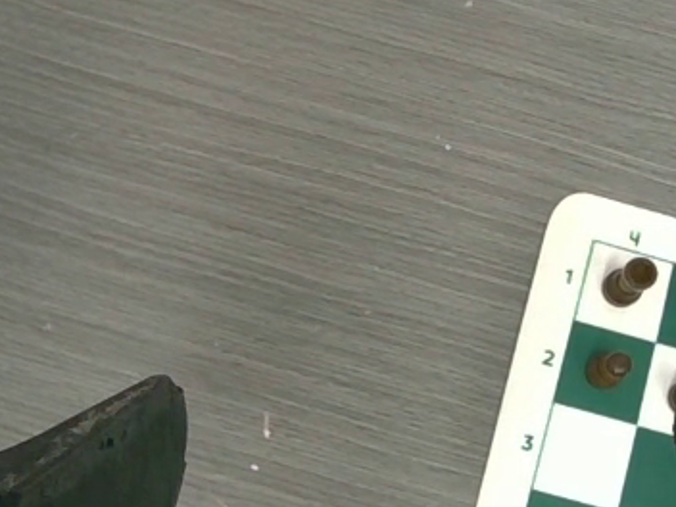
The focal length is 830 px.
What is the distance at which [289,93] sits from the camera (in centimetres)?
38.2

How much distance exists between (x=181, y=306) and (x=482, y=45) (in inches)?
7.05

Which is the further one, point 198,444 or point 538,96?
point 538,96

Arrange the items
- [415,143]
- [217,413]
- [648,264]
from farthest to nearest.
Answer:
1. [415,143]
2. [217,413]
3. [648,264]

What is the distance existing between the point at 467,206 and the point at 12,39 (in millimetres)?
217

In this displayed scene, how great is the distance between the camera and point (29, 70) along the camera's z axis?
15.40 inches

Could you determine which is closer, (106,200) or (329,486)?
(329,486)

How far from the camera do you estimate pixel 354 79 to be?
382 mm

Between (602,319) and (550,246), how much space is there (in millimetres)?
39

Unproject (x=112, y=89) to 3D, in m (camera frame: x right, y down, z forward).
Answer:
(-0.098, -0.072, 0.387)

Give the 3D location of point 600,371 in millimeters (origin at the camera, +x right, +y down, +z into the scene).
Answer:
(108, 48, 328)

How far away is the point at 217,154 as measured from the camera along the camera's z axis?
376 millimetres

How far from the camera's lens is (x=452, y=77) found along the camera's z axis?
1.246ft

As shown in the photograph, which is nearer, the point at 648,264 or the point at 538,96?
the point at 648,264

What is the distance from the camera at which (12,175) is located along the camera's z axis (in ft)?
1.24

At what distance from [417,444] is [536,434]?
50 millimetres

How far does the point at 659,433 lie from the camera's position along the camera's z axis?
1.092 ft

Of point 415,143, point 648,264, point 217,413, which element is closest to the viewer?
point 648,264

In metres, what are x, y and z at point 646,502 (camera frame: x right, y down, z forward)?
(0.128, 0.103, 0.326)

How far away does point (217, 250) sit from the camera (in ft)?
1.20

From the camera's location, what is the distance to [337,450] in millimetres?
341

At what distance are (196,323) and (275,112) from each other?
0.328ft

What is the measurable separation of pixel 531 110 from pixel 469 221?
0.06m
